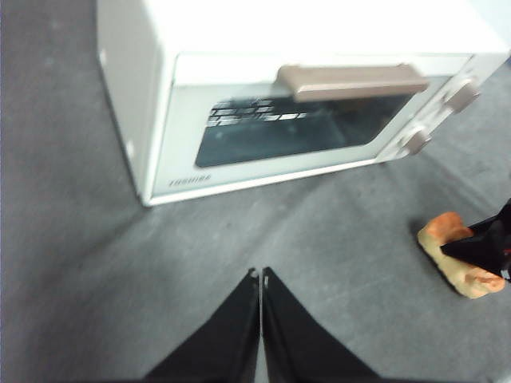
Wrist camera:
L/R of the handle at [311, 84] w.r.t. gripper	right
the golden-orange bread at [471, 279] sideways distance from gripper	233 millimeters right
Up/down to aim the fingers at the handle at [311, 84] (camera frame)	up
